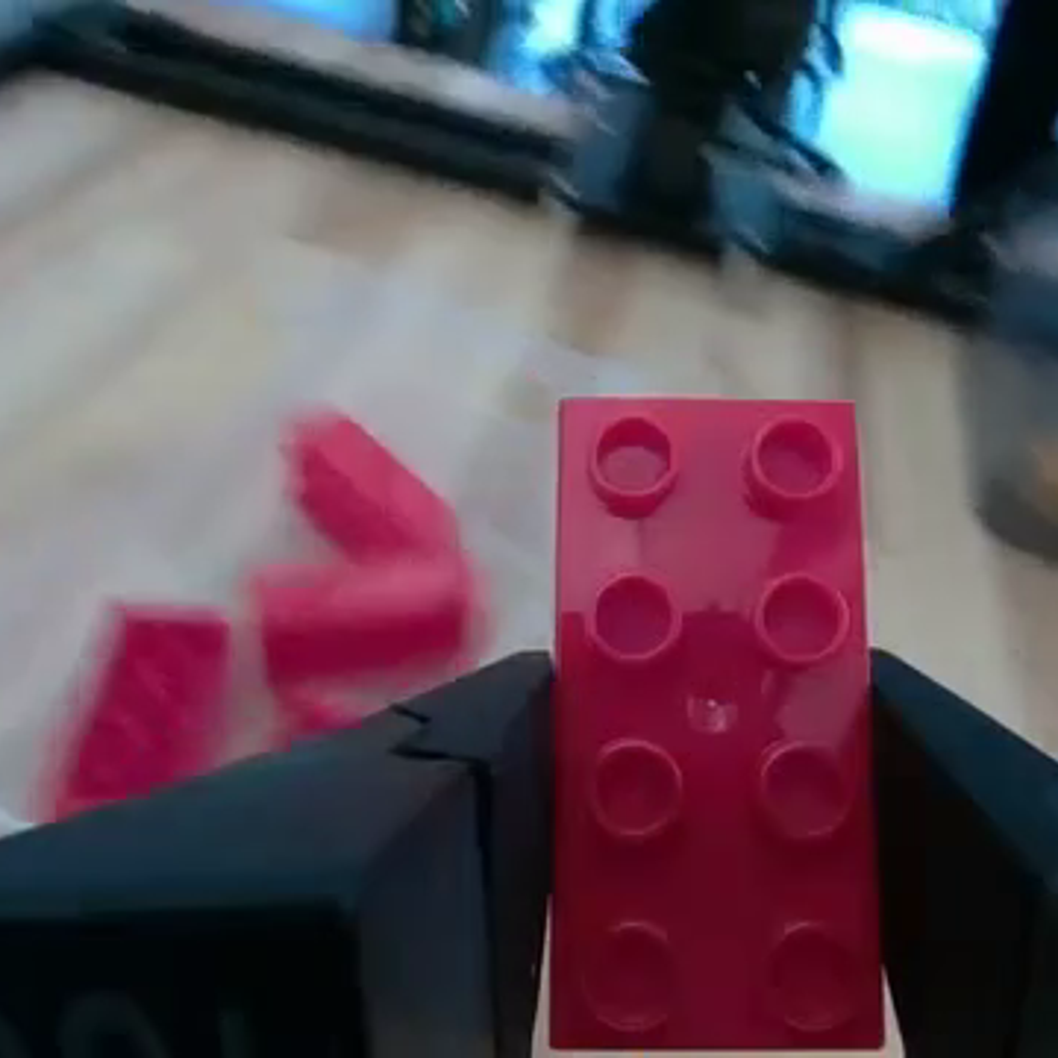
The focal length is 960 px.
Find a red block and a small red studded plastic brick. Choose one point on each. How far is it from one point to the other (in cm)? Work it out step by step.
Red block: at (718, 871), depth: about 9.0 cm
Small red studded plastic brick: at (371, 504), depth: about 29.8 cm
Gap across the image: about 9.4 cm
Depth gap = 29.8 - 9.0 = 20.8 cm
Total distance = sqrt(gap across the image^2 + depth gap^2) = sqrt(9.4^2 + 20.8^2) = 22.8 cm
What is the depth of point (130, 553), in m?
0.309
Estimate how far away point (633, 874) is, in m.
0.090
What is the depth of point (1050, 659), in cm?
36.6
